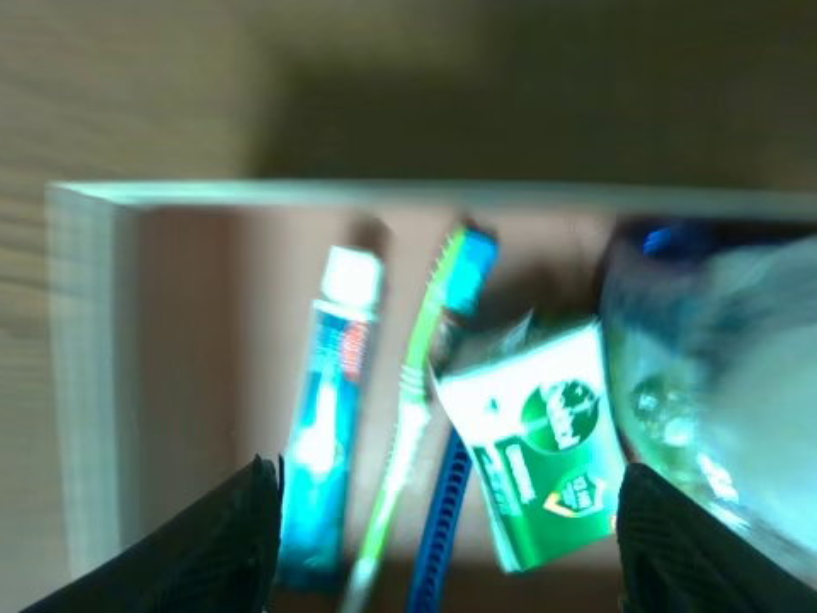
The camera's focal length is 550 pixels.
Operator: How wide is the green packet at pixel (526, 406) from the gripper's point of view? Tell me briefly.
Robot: The green packet at pixel (526, 406): about 5.2 cm.
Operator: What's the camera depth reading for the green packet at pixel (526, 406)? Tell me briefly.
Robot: Somewhere near 19.3 cm.
